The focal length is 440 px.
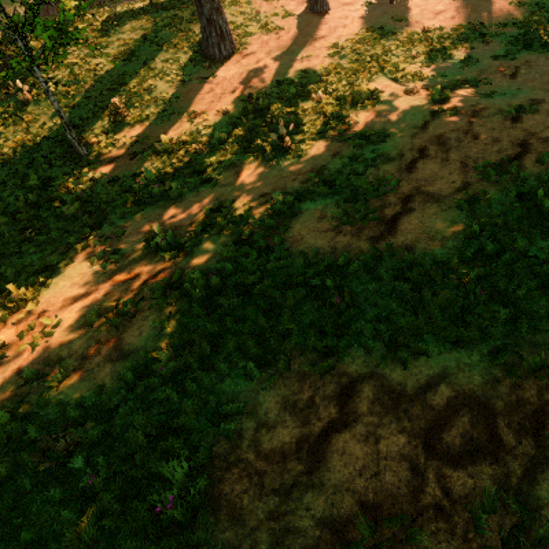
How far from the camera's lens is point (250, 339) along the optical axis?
21.5 feet

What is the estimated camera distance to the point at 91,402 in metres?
6.68

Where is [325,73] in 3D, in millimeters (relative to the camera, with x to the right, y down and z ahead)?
(1799, -6965, 14411)

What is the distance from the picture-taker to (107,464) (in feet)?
18.9

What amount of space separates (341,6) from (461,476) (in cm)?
2037

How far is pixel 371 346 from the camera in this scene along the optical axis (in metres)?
5.77

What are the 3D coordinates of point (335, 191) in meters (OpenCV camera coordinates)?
(1.33, -1.80, 9.13)

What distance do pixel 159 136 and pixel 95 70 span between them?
5328 millimetres

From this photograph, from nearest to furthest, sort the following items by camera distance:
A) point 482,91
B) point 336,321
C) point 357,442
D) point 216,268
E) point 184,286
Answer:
point 357,442 → point 336,321 → point 184,286 → point 216,268 → point 482,91

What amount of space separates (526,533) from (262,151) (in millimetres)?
9639

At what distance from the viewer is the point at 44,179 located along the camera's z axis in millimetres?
12733

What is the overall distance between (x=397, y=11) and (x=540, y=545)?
20251 mm

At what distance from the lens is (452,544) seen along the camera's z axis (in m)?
4.07

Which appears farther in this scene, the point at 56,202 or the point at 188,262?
the point at 56,202

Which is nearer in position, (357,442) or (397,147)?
(357,442)

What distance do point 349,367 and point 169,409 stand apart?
2398mm

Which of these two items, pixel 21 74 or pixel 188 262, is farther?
pixel 21 74

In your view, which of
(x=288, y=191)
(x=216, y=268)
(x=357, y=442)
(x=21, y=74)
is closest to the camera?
(x=357, y=442)

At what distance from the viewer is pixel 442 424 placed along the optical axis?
4.82 meters

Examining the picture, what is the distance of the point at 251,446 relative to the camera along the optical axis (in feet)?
17.7

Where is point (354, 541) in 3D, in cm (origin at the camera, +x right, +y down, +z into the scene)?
(79, 249, 435)

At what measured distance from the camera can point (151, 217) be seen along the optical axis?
10.7 m

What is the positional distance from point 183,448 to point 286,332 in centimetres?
193
